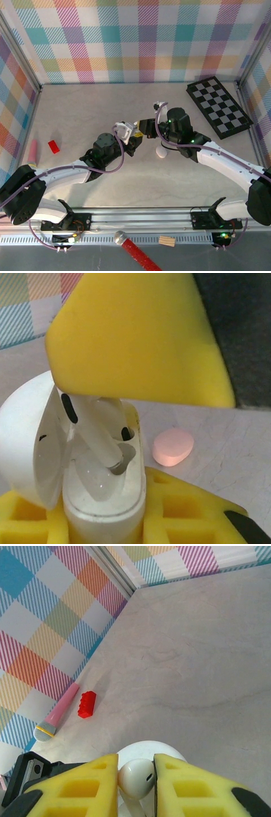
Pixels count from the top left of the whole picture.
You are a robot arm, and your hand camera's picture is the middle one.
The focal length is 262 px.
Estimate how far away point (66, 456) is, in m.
0.067
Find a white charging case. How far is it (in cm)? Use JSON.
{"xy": [105, 497], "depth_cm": 5.8}
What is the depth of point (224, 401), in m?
0.035
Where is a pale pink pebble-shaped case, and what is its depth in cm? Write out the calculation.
Pixel: (173, 446)
Edge pixels: (159, 433), (184, 458)
Apparent span = sqrt((184 - 159)^2 + (458 - 433)^2) = 35 px
Real span: about 4.4 cm
Depth = focal length * real span / apparent span = 262 * 4.4 / 35 = 32.9 cm
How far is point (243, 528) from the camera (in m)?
0.055
